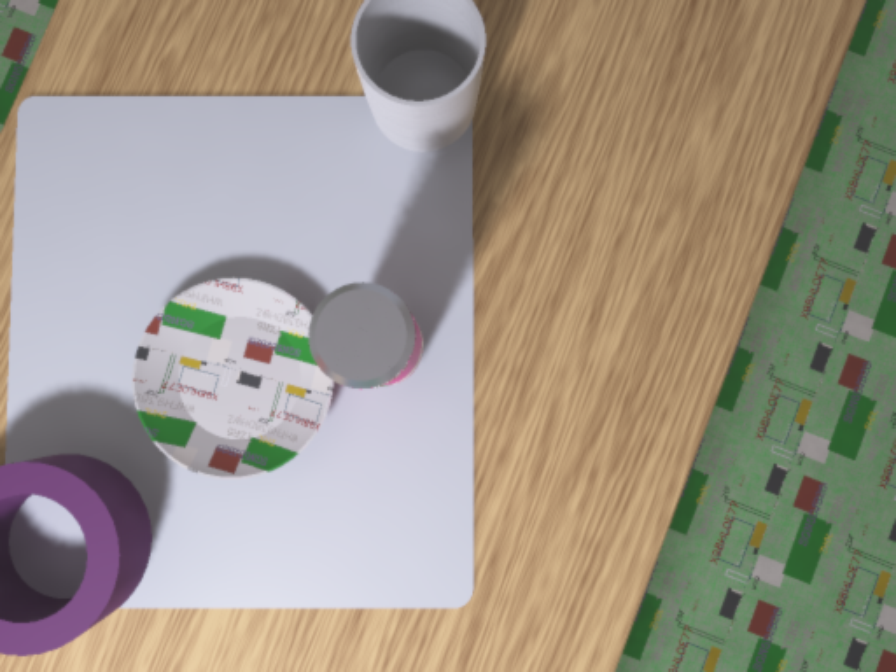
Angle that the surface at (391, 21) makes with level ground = 89 degrees
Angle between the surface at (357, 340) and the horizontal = 0 degrees
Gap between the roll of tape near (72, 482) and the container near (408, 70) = 0.29 metres
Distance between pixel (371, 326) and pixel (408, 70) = 0.22 metres
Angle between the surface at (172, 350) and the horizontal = 31 degrees
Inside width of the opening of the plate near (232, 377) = 0.13 metres
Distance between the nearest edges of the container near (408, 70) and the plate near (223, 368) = 0.12 metres
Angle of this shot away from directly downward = 3 degrees
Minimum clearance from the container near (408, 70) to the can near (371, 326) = 0.11 metres
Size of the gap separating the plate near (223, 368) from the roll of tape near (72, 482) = 0.03 metres
